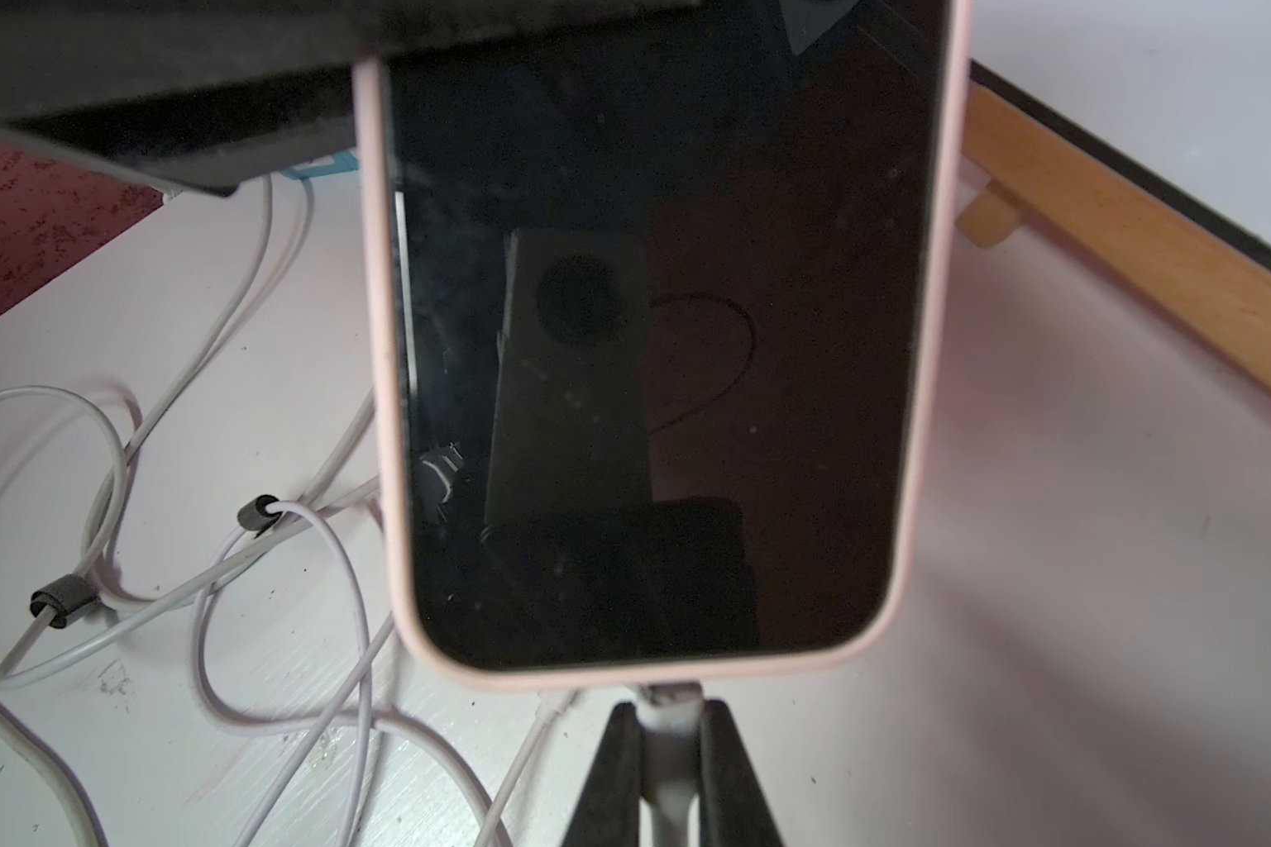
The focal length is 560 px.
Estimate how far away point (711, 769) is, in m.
0.08
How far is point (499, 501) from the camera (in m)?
0.07
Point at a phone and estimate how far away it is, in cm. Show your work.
Position in the image: (659, 194)
Endpoints: (370, 321), (943, 295)
Size in the image = sqrt((943 - 370)**2 + (321 - 295)**2) = 574 px
Physical size ~ 7.6 cm
Distance = focal length * physical size / size in the image = 560 * 7.6 / 574 = 7.4 cm
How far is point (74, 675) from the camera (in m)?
0.24
